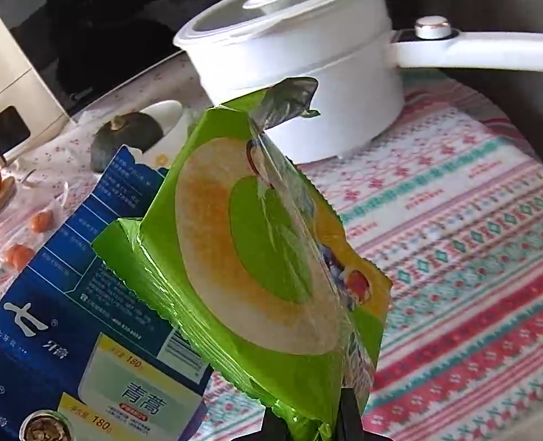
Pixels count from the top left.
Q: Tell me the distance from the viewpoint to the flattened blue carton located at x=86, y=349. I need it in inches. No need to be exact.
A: Close to 7 inches.
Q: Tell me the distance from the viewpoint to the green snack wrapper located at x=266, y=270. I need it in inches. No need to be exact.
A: Close to 4 inches.
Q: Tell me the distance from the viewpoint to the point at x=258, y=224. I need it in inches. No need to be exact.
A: Close to 4 inches.
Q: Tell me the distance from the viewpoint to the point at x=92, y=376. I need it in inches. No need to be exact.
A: Close to 7 inches.
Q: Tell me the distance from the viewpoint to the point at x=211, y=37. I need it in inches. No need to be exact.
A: Close to 14 inches.
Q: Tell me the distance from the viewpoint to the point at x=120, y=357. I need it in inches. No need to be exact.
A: Close to 7 inches.
